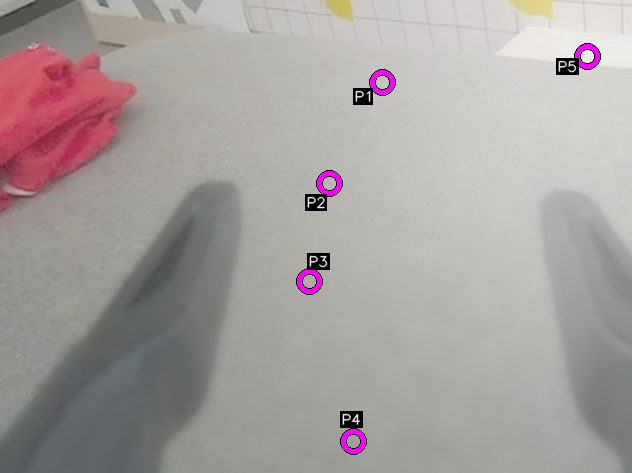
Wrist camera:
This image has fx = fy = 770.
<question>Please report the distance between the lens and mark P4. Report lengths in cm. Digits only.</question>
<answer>24.8</answer>
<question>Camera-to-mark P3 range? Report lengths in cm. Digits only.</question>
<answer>31.3</answer>
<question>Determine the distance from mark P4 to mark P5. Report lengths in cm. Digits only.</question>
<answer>75.9</answer>
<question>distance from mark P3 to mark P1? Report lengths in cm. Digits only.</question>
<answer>18.3</answer>
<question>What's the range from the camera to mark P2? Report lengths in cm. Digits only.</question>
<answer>36.5</answer>
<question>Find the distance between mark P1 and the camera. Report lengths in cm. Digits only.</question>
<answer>45.3</answer>
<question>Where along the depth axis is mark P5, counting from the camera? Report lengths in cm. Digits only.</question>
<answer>88.2</answer>
